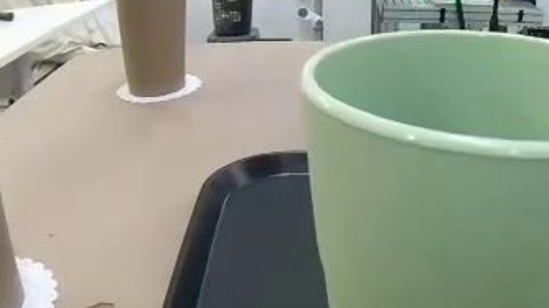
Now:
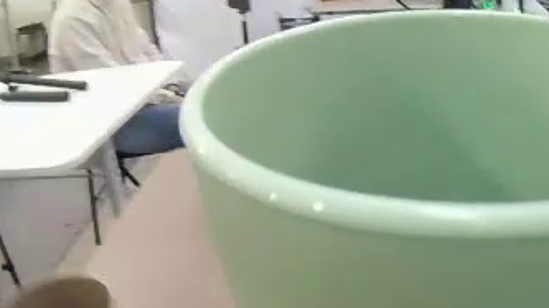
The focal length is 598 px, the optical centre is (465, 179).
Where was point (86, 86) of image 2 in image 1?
[12, 17]
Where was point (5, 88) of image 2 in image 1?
out of view
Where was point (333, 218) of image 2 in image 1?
moved
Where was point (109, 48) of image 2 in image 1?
[41, 3]
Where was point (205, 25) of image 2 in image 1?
out of view
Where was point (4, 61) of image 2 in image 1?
out of view
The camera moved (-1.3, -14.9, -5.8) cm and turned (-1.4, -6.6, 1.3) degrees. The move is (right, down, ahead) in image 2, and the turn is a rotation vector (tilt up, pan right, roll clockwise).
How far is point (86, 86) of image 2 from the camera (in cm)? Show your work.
Match in image 1: (12, 17)
Lens distortion: too large to triangulate
Depth by eye ≈ 115.4 cm
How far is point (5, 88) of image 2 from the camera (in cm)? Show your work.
Match in image 1: out of view, so can't triangulate
Depth by eye ≈ 119.3 cm
